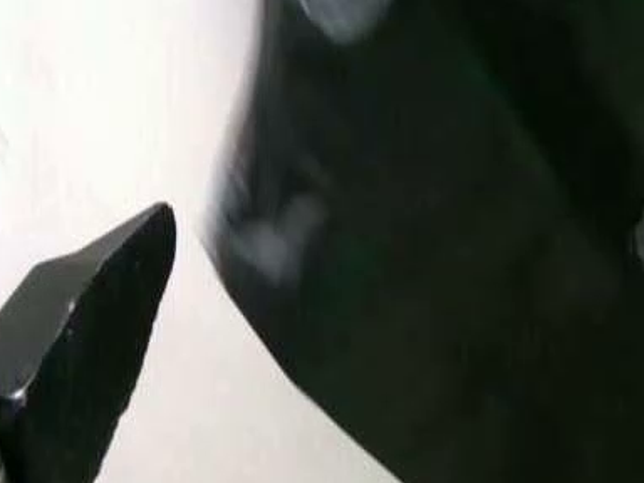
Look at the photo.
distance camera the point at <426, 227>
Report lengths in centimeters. 29.2
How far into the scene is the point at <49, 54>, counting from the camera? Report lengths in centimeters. 39.2
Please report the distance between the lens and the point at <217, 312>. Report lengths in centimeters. 45.9
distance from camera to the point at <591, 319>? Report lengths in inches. 11.7
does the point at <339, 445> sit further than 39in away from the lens No
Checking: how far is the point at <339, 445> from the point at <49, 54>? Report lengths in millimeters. 327
